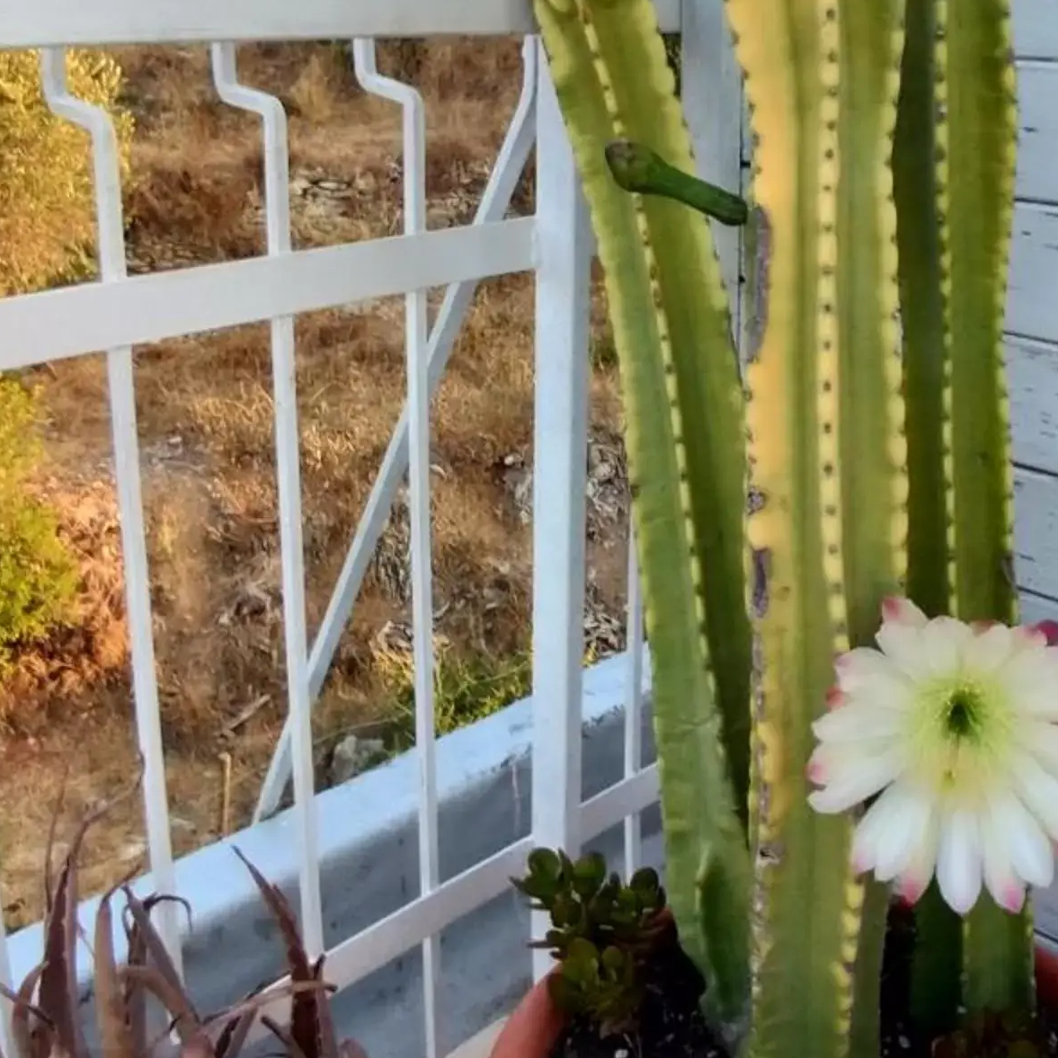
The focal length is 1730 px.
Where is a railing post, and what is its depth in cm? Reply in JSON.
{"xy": [558, 472], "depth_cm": 129.8}
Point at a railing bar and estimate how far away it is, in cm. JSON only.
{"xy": [418, 542], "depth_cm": 128.3}
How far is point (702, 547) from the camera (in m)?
1.047
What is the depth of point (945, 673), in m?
0.870
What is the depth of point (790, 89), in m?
0.843
